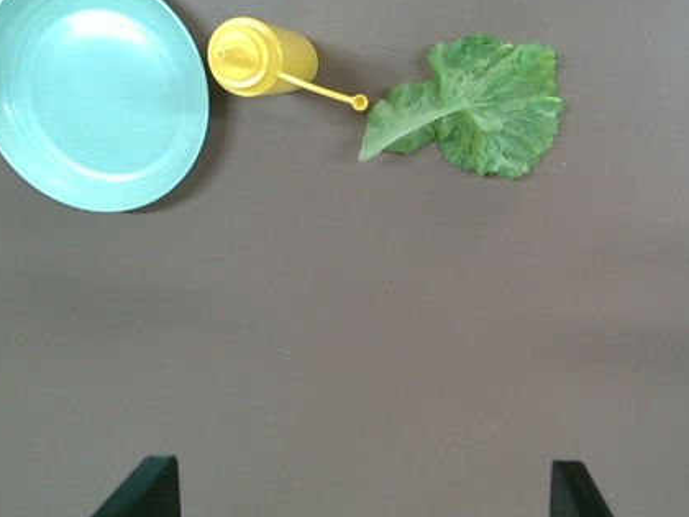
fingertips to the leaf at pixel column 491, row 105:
16 inches
